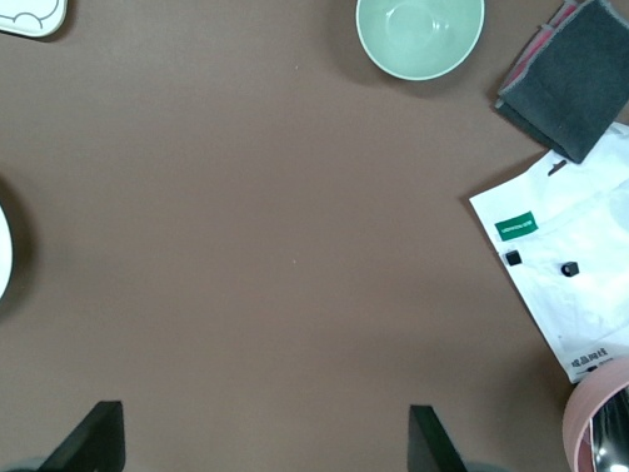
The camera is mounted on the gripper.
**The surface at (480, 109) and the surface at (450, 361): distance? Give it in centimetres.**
29.5 cm

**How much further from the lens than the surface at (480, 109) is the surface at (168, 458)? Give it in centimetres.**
8.8 cm

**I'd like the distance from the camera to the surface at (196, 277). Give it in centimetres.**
56.8 cm

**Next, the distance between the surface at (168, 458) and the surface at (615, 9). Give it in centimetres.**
73.4 cm

